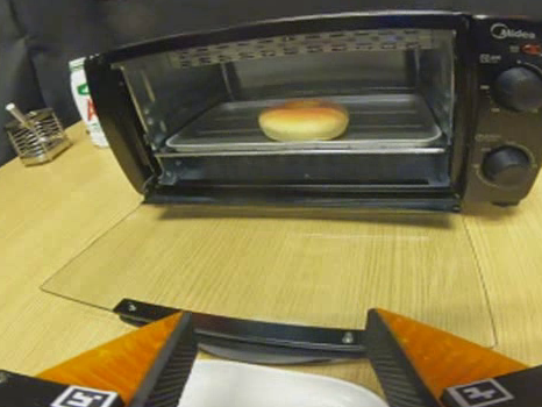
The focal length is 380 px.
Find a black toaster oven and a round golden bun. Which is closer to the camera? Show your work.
Black toaster oven: at (511, 104), depth ≈ 21.0 cm
Round golden bun: at (304, 120), depth ≈ 31.1 cm
Compare the depths: 21.0 < 31.1
Answer: black toaster oven
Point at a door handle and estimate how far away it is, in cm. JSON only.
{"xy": [243, 327], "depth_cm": 17.8}
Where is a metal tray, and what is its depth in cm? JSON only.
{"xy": [220, 129], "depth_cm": 36.8}
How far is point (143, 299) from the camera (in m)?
0.27
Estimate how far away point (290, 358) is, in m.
0.17
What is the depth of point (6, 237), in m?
0.39
